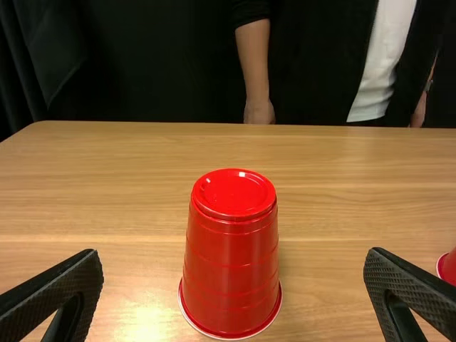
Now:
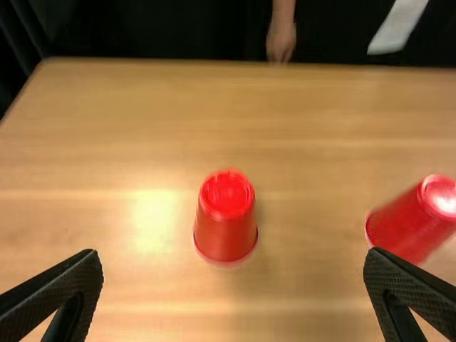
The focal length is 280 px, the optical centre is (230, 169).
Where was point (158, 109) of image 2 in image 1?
[149, 157]
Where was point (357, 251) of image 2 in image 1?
hidden
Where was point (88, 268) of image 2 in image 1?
on the gripper
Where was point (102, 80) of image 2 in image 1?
[91, 135]
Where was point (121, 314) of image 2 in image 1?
out of view
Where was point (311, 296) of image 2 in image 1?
out of view
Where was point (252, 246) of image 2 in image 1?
[276, 306]
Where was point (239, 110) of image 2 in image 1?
[243, 157]
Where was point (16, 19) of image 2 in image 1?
[17, 84]
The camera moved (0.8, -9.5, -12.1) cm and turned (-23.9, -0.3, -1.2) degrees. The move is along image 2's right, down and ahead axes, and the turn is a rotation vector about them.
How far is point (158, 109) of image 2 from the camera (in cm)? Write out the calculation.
In image 1: (149, 157)
Lens distortion: small
Without the rotation = (149, 157) rotated by (23.9, 0.3, 1.2) degrees = (143, 28)
Shift in y = 28 - 109 = -81 px
Pixels from centre = 28 - 169 = -141 px
Depth = (focal length * move down - pixels from centre * move ahead) / shift = (280 * (-9.5) - (-141) * (-12.1)) / (-81) = (-2660 - 1706.1) / (-81) = -4366.1 / (-81) = 53.9 cm
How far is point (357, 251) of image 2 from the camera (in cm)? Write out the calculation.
In image 1: hidden, so can't triangulate
Depth ≈ 39.6 cm
